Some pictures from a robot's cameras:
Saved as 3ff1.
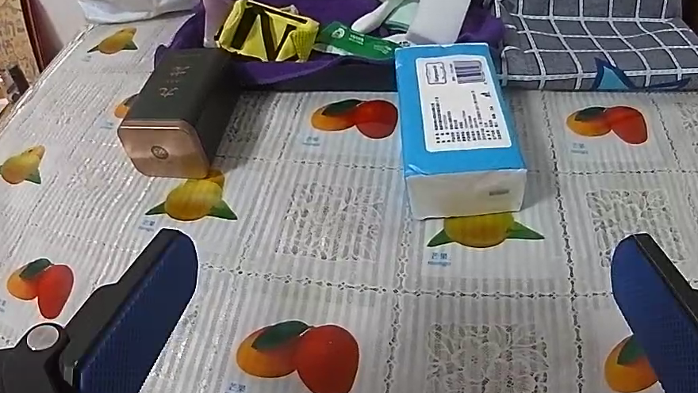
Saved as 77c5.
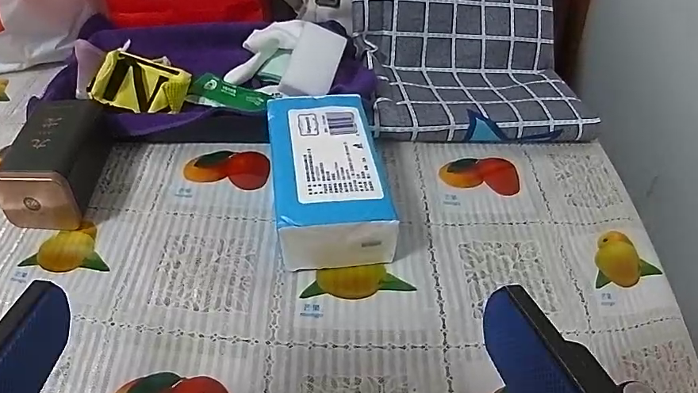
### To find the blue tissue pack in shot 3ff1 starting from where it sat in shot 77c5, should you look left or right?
Right

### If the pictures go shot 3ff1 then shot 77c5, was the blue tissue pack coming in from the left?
No

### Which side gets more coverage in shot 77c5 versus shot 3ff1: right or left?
Right

